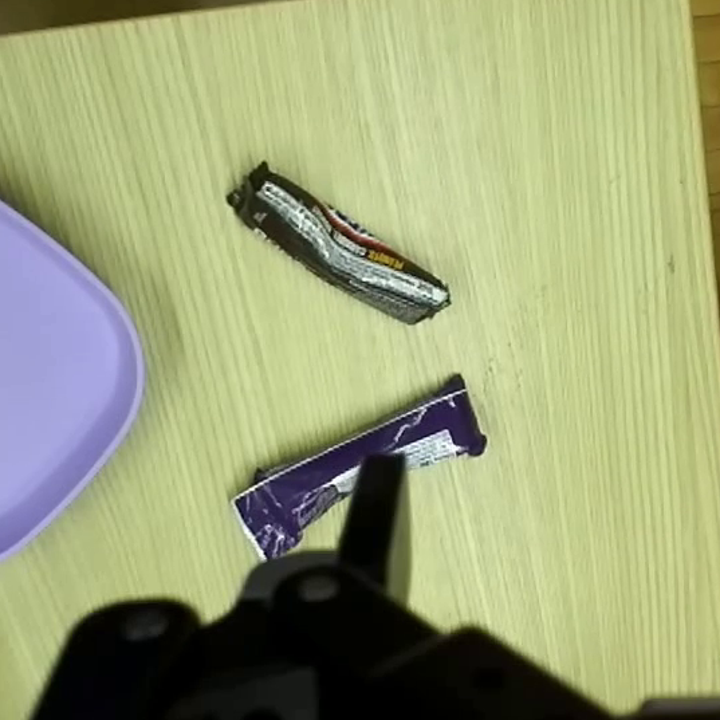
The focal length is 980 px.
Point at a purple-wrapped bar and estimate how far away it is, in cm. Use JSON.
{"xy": [292, 492], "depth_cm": 53.9}
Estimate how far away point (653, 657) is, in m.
0.652
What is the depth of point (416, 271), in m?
0.526
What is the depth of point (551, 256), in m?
0.571
